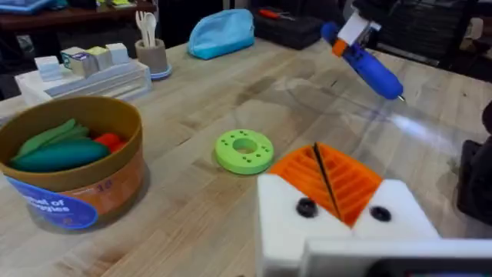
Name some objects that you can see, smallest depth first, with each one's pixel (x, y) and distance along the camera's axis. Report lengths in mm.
- teal toy vegetable: [71, 154]; 266 mm
- brown toy bucket: [111, 184]; 283 mm
- teal toy vegetable: [31, 145]; 292 mm
- red toy vegetable: [111, 141]; 344 mm
- black case: [474, 196]; 372 mm
- green plastic ring: [241, 151]; 431 mm
- white plastic tray: [131, 79]; 531 mm
- light blue pouch: [225, 31]; 735 mm
- black case: [303, 32]; 800 mm

